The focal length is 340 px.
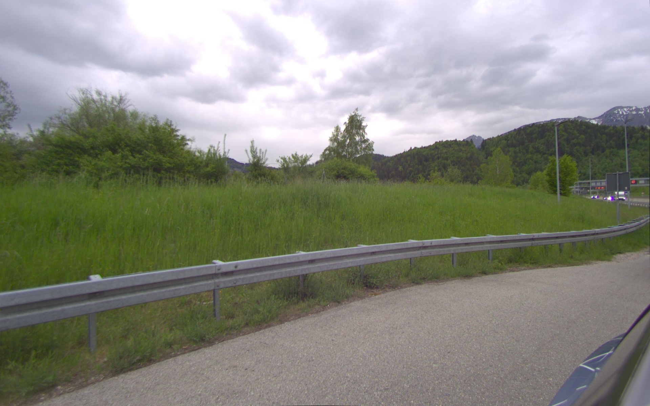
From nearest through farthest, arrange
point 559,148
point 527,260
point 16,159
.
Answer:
point 527,260 < point 16,159 < point 559,148

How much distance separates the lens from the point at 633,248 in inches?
453

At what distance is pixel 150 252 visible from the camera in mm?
6055

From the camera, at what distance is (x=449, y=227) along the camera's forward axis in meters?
10.7

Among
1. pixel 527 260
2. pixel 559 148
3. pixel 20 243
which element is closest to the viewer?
pixel 20 243

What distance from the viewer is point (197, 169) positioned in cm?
1412

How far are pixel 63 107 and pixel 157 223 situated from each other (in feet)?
29.6

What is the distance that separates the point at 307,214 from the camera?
30.1 ft

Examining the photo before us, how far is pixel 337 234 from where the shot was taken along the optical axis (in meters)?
8.97

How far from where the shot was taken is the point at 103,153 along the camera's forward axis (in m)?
11.6

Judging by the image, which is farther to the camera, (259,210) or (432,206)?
(432,206)

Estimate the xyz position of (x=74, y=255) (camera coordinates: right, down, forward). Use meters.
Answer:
(-3.68, 0.80, 5.01)

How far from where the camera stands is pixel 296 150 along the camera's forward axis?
19.1 meters

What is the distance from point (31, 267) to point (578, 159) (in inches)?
2283

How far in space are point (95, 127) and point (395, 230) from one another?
11.5 m

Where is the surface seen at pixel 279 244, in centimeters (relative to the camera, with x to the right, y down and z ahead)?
(-94, 99, 759)

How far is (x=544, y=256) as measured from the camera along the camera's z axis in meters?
8.77

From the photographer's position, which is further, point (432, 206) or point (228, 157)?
point (228, 157)

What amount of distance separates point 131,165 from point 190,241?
285 inches

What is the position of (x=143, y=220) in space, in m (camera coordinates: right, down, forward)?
(-3.66, 0.42, 6.95)

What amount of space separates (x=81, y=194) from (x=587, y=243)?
14.2m

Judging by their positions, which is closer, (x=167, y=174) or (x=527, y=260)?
(x=527, y=260)

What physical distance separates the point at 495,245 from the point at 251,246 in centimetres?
546
